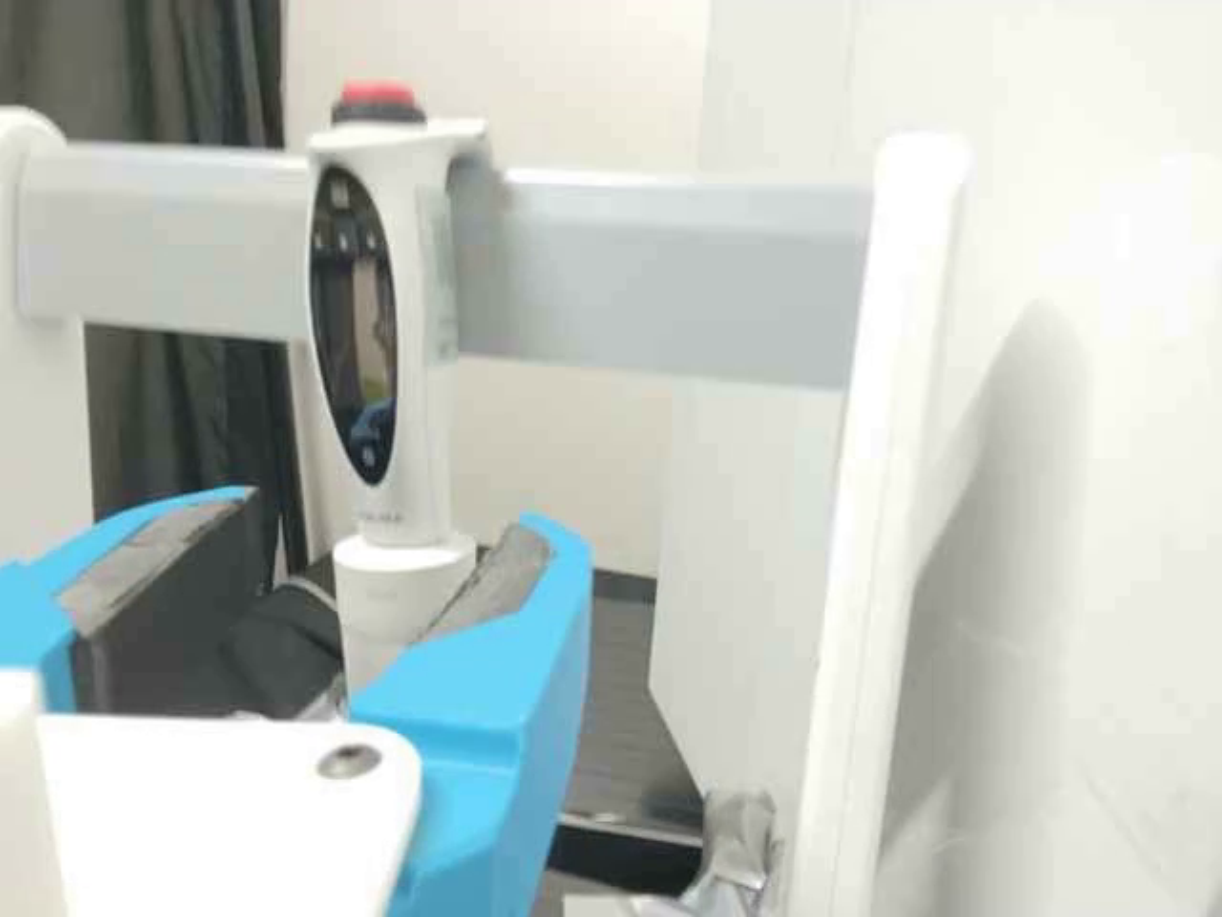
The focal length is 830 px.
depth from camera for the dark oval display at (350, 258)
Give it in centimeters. 21.0
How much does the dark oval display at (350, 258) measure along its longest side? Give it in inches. 3.1
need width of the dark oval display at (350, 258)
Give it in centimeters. 2.1
